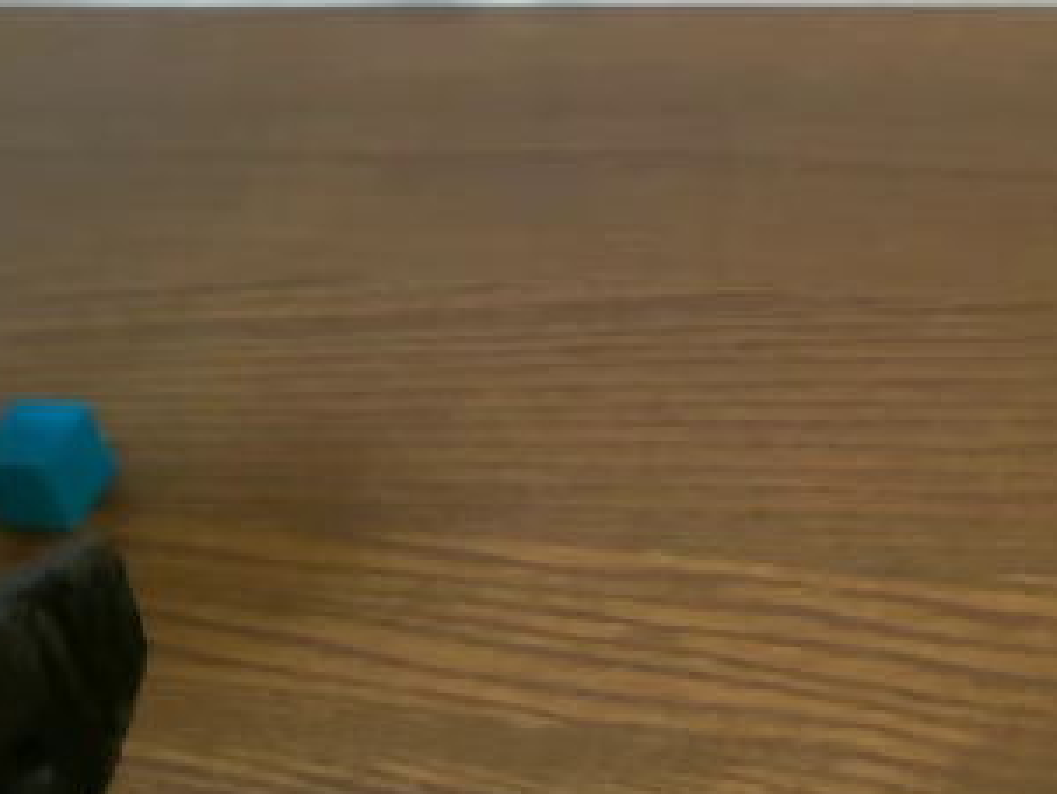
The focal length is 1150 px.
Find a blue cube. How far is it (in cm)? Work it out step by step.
Location: (40, 463)
Edges: (42, 400), (42, 529)
Size in pixels = 529 - 400 = 129 px
Actual size ≈ 3.9 cm
Distance from the camera = focal length * actual size / size in pixels = 1150 * 3.9 / 129 = 34.8 cm
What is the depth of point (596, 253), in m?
0.448
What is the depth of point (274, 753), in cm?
27.5
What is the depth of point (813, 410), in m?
0.367
